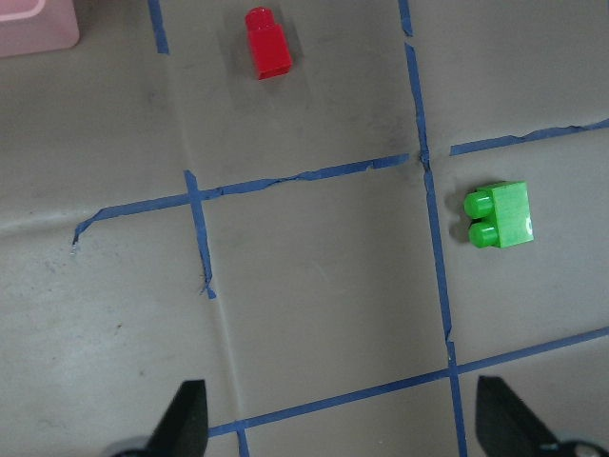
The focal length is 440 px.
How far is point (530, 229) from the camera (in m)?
0.453
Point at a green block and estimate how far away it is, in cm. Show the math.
Location: (498, 207)
Edge pixels: (494, 185), (502, 246)
Size in the image = √((502 − 494)² + (246 − 185)²) = 62 px
True size ≈ 6.3 cm
Distance from the camera = focal length × true size / size in the image = 440 × 6.3 / 62 = 44.7 cm
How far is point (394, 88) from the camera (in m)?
0.449
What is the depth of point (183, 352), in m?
0.446
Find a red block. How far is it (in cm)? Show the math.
Location: (269, 49)
Edge pixels: (249, 46), (284, 37)
Size in the image = √((284 − 249)² + (46 − 37)²) = 36 px
True size ≈ 3.2 cm
Distance from the camera = focal length × true size / size in the image = 440 × 3.2 / 36 = 39.1 cm
